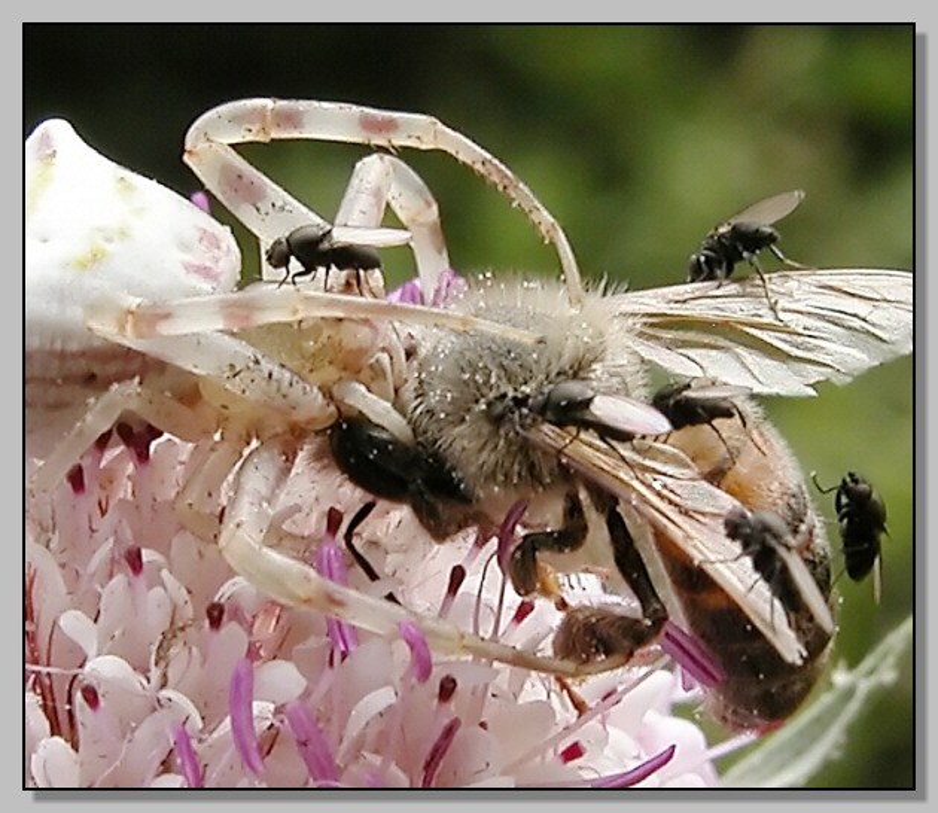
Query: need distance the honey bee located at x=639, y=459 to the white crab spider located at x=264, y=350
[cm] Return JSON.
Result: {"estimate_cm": 1.0}
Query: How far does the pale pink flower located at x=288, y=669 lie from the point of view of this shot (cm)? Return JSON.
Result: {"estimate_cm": 6.4}
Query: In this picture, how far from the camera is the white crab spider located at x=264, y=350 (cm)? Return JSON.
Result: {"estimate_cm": 6.5}
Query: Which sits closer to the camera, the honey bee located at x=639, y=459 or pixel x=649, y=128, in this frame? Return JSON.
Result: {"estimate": "honey bee located at x=639, y=459"}
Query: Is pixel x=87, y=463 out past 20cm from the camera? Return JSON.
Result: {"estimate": false}
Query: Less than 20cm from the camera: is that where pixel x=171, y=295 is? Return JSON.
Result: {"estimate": true}
